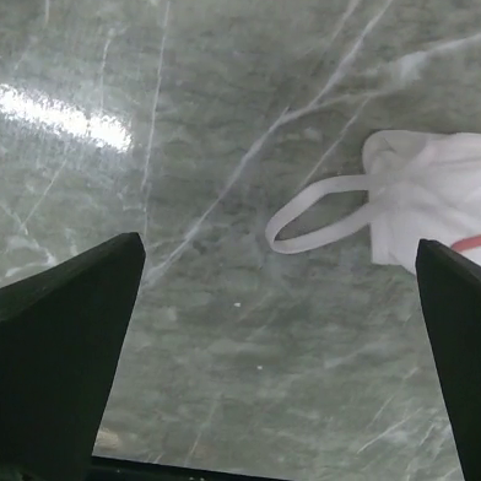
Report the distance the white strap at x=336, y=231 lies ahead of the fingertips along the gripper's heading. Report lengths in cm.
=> 6.2
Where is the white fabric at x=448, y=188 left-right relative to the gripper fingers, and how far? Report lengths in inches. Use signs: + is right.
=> 3.3
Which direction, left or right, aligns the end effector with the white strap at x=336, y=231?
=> right
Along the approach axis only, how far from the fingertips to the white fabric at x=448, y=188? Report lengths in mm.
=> 82
